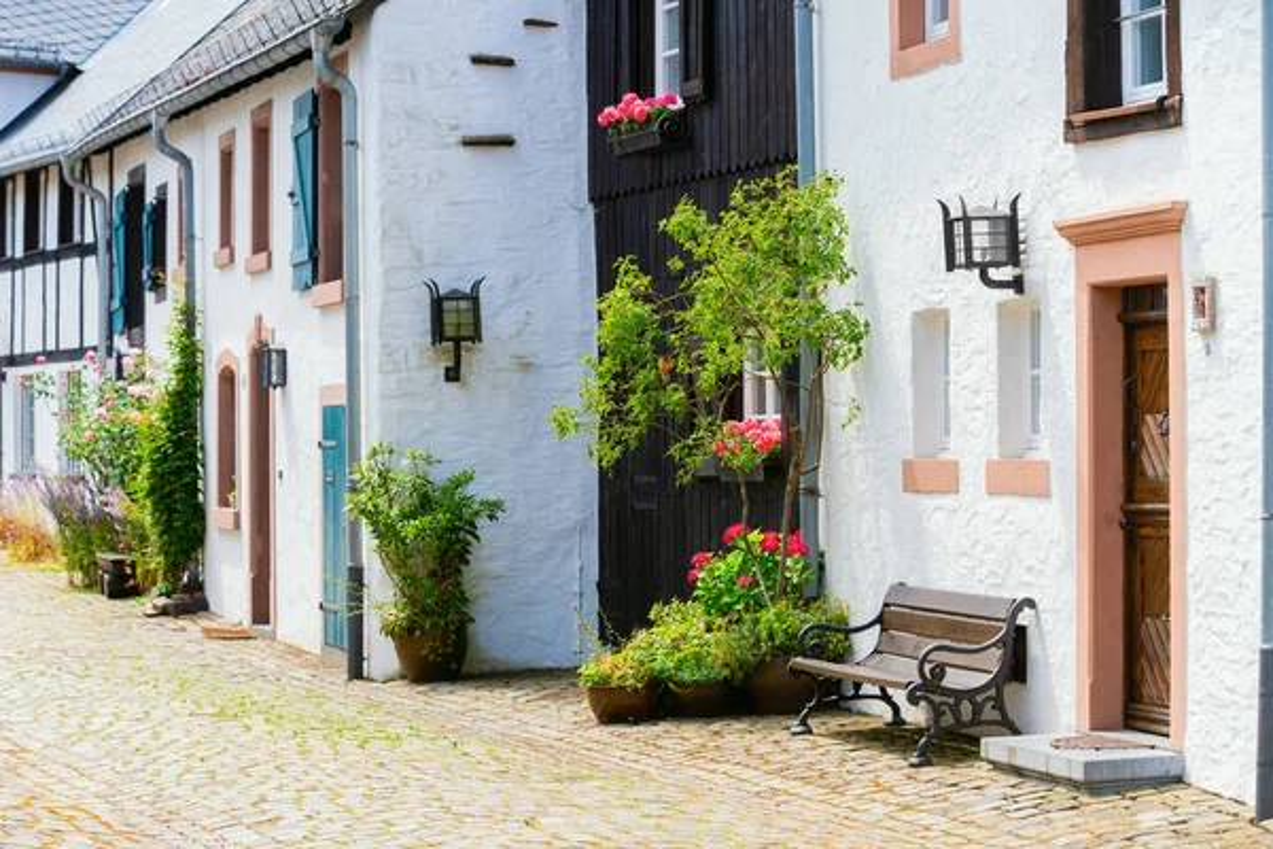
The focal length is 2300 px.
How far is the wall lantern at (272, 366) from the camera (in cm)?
1821.9
